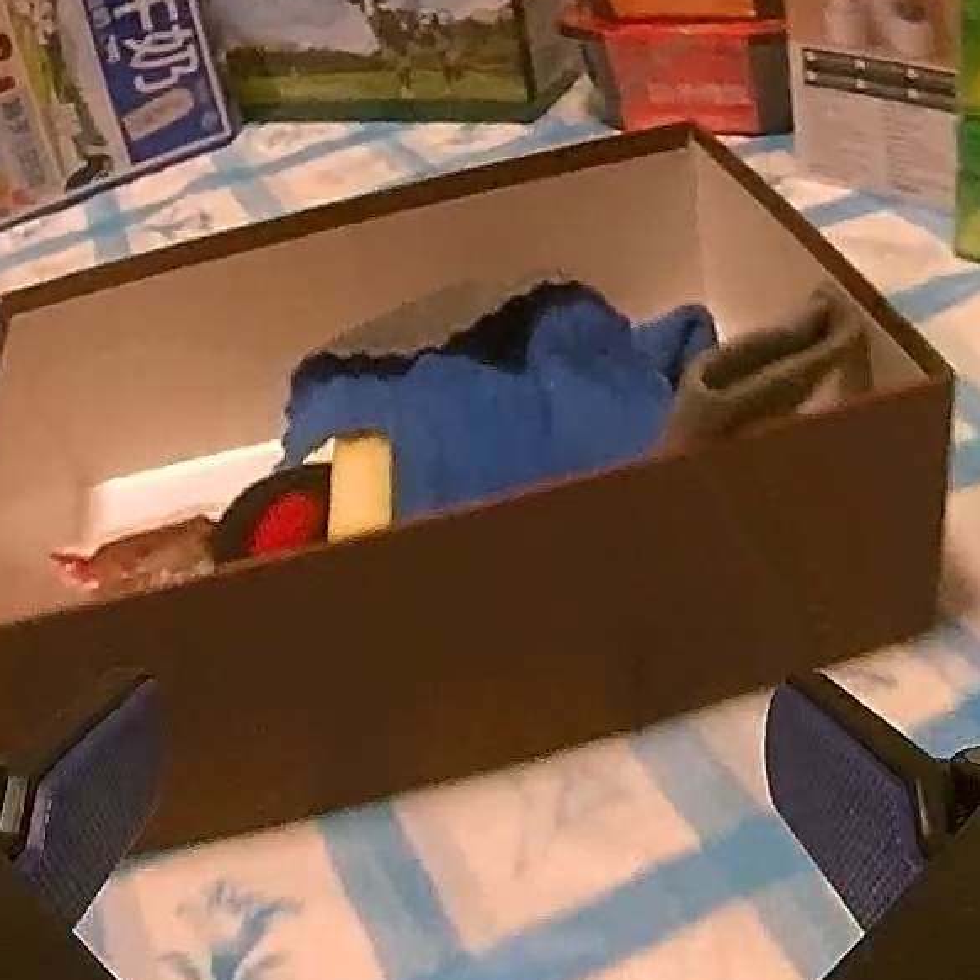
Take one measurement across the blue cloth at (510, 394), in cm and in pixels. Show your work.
True size ≈ 18.1 cm
Opposite edges: (286, 458), (715, 336)
Apparent size = √((715 - 286)² + (458 - 336)²) = 446 px
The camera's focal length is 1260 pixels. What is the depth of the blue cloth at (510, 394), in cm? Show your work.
Depth = focal length × true size / apparent size = 1260 × 18.1 / 446 = 51.1 cm
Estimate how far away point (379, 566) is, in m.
0.375
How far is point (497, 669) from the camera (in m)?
0.409
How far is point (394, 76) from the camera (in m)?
0.963
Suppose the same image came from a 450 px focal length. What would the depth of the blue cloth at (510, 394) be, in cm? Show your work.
Depth = focal length × true size / apparent size = 450 × 18.1 / 446 = 18.3 cm
